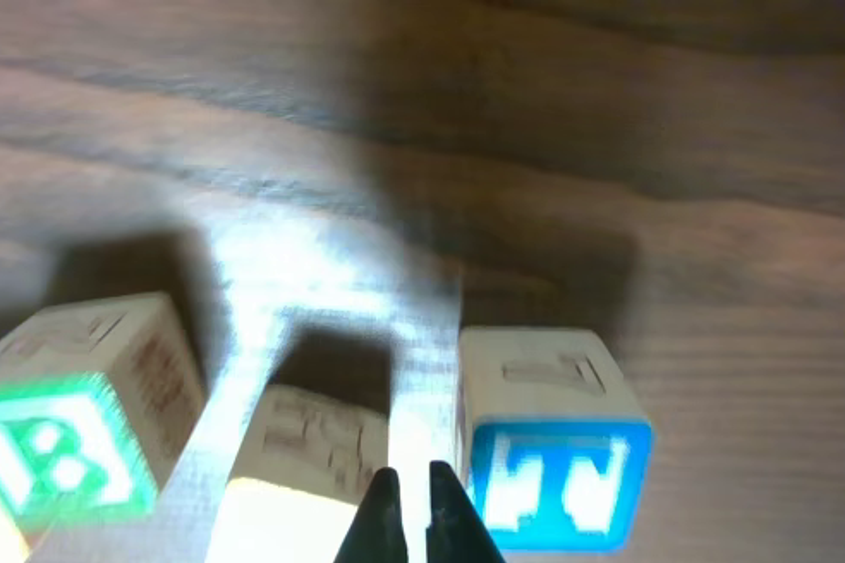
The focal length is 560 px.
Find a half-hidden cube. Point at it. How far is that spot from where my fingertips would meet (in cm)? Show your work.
Where the fingertips would meet: at (397, 511), depth ≈ 9.5 cm
Half-hidden cube: at (559, 443), depth ≈ 9.1 cm
Forward = object depth - fingertip depth = 9.1 - 9.5 = -0.4 cm
Right of the fingertips ≈ 2.6 cm
Down from the fingertips ≈ -1.2 cm
Total distance = sqrt(forward^2 + right^2 + down^2) = sqrt((-0.4)^2 + 2.6^2 + (-1.2)^2) = 2.9 cm
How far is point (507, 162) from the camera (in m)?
0.104
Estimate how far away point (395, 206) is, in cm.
10.8
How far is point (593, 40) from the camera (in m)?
0.094
